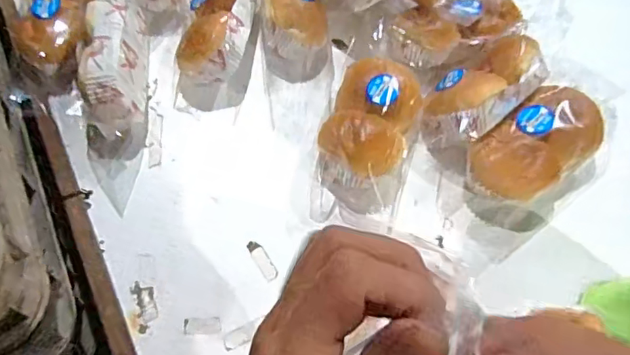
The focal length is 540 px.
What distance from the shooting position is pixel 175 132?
1.698ft

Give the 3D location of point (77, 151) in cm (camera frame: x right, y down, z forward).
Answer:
(-23.1, -2.5, 49.4)

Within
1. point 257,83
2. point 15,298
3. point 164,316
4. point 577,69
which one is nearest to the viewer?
point 15,298

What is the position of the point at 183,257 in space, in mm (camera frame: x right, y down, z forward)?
(-117, 70, 470)

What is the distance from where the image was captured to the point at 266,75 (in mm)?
549

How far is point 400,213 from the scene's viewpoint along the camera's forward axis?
50.7cm

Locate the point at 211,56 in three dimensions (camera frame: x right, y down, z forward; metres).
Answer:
(-0.100, -0.116, 0.499)

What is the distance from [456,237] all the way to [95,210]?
12.81 inches

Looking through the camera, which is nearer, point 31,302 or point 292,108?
point 31,302

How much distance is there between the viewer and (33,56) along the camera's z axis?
48.1cm

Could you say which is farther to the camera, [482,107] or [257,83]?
[257,83]

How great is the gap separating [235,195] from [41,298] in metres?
0.189

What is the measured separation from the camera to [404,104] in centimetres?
51.7

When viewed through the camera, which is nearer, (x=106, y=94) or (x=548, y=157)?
(x=106, y=94)

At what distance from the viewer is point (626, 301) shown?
448 millimetres

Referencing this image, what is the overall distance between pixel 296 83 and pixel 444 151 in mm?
158

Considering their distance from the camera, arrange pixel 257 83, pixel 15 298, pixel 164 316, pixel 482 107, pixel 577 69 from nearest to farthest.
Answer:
1. pixel 15 298
2. pixel 164 316
3. pixel 482 107
4. pixel 257 83
5. pixel 577 69

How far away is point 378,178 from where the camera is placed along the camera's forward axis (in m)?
0.491

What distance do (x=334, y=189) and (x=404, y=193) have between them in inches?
2.80

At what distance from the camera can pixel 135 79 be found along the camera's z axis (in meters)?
0.489

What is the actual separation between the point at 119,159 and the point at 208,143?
0.087m

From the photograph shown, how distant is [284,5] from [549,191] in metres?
0.304

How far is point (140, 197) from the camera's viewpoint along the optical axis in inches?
19.15
